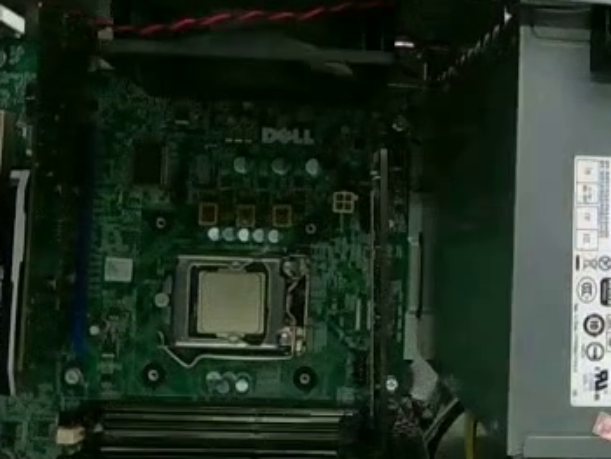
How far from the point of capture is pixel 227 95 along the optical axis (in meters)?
0.296

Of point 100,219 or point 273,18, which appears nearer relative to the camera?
point 273,18

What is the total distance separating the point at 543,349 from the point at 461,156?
97 millimetres

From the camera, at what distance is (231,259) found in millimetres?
349

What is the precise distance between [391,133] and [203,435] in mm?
178

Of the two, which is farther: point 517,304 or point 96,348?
point 96,348

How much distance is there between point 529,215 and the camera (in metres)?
0.214

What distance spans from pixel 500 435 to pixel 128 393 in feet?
0.658

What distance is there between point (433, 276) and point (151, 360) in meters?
0.146

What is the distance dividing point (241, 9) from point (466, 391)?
16.2 centimetres

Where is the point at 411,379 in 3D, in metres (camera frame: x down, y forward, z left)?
(0.077, 0.364, -0.055)

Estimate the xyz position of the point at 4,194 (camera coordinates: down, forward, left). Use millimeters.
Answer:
(-14, 282, 120)

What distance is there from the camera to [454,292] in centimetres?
29.0

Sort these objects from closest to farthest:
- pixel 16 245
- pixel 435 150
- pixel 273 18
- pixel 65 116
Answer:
pixel 273 18 < pixel 16 245 < pixel 65 116 < pixel 435 150

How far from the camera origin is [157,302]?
34.9cm

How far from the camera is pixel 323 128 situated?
0.353 metres

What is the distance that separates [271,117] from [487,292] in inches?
6.22

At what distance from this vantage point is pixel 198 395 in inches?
14.02

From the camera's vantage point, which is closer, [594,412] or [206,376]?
[594,412]

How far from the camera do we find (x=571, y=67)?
0.212 m

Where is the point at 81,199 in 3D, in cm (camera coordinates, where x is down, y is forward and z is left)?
(-1.5, 33.3, 10.6)

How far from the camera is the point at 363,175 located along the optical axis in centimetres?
35.4

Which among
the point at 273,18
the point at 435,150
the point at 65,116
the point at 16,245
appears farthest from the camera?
the point at 435,150
